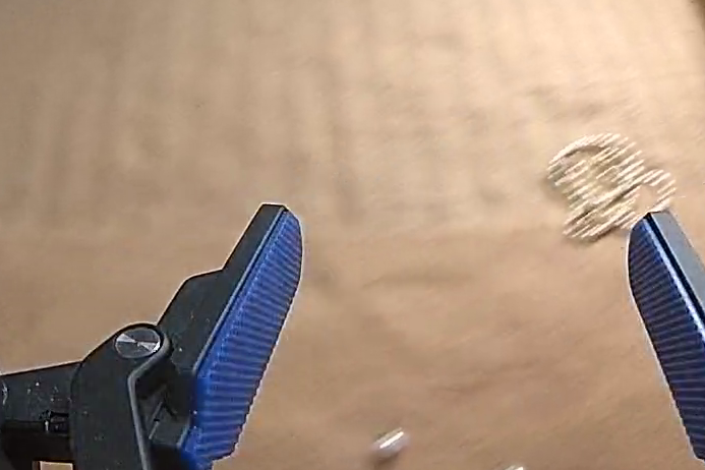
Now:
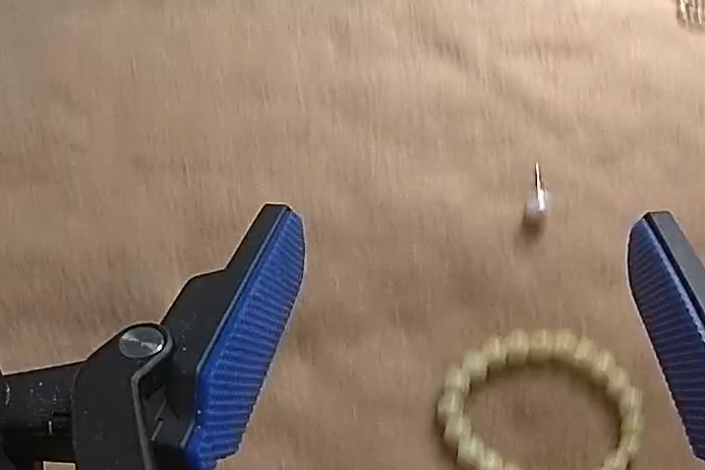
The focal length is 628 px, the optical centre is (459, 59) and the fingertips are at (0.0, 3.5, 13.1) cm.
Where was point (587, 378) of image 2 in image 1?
out of view
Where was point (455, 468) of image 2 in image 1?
out of view
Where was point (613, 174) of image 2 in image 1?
[474, 407]
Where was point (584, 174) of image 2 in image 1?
[443, 408]
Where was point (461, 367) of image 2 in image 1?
out of view
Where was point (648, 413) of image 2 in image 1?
out of view
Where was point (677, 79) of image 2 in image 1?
[554, 305]
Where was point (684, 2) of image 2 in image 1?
[575, 214]
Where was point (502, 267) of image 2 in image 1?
out of view
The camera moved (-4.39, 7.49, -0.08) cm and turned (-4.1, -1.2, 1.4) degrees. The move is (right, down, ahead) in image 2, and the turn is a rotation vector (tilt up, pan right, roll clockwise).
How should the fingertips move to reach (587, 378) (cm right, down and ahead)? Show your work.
Match in image 1: out of view, so can't triangulate
Estimated depth: about 17.8 cm
Right of the camera: about 4.1 cm
Down from the camera: about 10.2 cm
Offset = (right, down, depth) - fingertips = (4.1, 10.2, 17.8) - (0.0, 3.5, 13.1) = (4.1, 6.7, 4.7) cm
Would the fingertips close on that exact spot? no
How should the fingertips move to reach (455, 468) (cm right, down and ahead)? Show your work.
Match in image 1: out of view, so can't triangulate
Estimated depth: about 15.7 cm
Right of the camera: about -0.1 cm
Down from the camera: about 12.1 cm
Offset = (right, down, depth) - fingertips = (-0.1, 12.1, 15.7) - (0.0, 3.5, 13.1) = (-0.1, 8.6, 2.6) cm
Would the fingertips close on that exact spot? no
